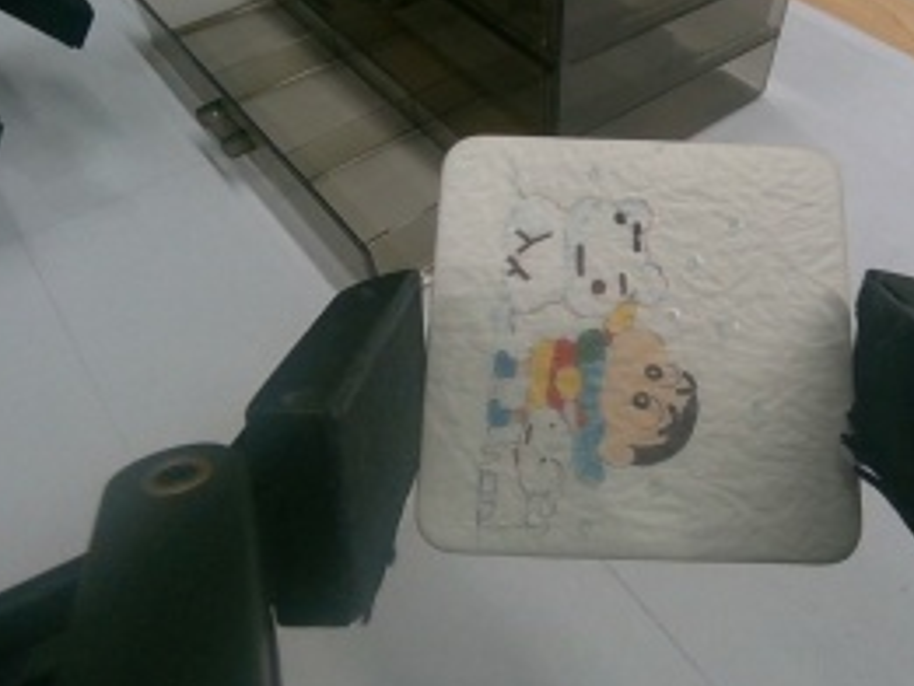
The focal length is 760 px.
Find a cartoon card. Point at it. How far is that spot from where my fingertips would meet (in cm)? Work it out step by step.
Where the fingertips would meet: pixel (633, 327), depth ≈ 11.2 cm
Cartoon card: pixel (639, 393), depth ≈ 9.1 cm
Ahead = object depth − fingertip depth = 9.1 − 11.2 = -2.1 cm
Right of the fingertips ≈ -0.1 cm
Down from the fingertips ≈ 0.7 cm
Total distance = √(ahead² + right² + down²) = √((-2.1)² + (-0.1)² + 0.7²) = 2.2 cm
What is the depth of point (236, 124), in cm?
31.5
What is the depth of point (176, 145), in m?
0.33
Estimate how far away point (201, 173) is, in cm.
32.1
